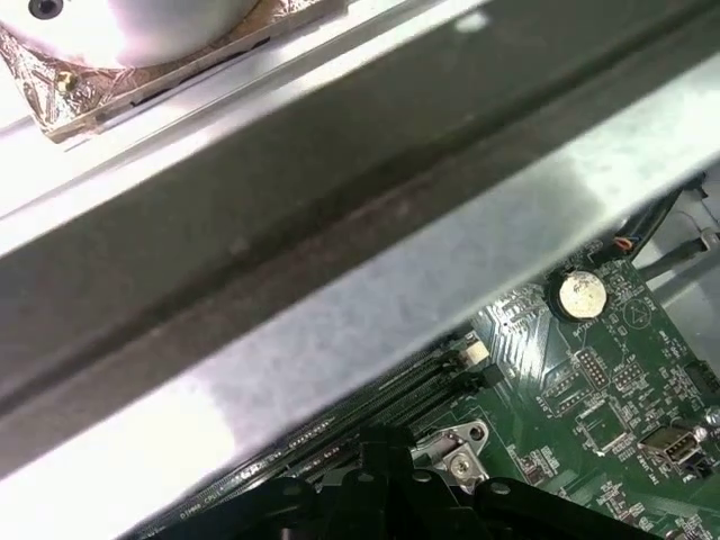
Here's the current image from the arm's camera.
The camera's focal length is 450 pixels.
the case rail at pixel column 371, row 326 camera depth: 29 millimetres.
shallower of the point at column 457, row 495 and the coin cell battery at pixel column 582, row 295: The point at column 457, row 495.
the point at column 430, row 462 distance from lens: 169 millimetres.
